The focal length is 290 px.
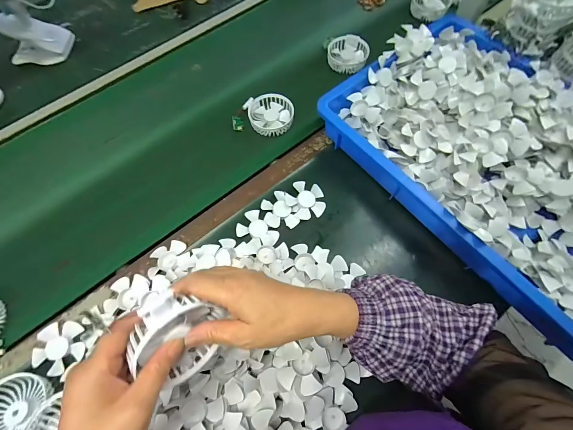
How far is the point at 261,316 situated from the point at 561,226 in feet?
1.70

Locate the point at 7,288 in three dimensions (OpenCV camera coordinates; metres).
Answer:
(-0.459, 0.122, 0.471)

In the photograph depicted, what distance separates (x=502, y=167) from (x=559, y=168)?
84mm

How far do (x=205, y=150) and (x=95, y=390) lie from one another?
47.5 centimetres

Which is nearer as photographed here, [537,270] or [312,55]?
[537,270]

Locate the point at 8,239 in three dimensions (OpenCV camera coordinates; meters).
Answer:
(-0.488, 0.044, 0.503)

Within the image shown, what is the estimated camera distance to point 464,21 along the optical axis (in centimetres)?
58.6

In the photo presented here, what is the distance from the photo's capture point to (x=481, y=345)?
277 mm

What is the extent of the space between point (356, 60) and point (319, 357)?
60.1cm

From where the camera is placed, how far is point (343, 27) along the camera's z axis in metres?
0.72

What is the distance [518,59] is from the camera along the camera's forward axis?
1.749 feet

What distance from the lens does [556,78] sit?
0.51m

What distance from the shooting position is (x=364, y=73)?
0.52 metres

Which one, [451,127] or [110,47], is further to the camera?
[110,47]

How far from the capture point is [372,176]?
20.36 inches

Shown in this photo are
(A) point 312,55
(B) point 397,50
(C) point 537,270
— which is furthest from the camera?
(A) point 312,55

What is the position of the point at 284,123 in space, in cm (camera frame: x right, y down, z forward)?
(-0.3, -18.2, 56.8)

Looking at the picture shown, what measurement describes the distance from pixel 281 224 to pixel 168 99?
1.323 feet

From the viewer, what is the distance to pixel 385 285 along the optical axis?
0.30 meters

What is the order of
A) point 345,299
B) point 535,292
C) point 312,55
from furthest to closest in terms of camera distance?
point 312,55
point 535,292
point 345,299

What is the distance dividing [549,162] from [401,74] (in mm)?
297

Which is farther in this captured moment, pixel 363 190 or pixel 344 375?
pixel 363 190

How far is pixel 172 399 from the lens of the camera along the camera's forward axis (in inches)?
13.53
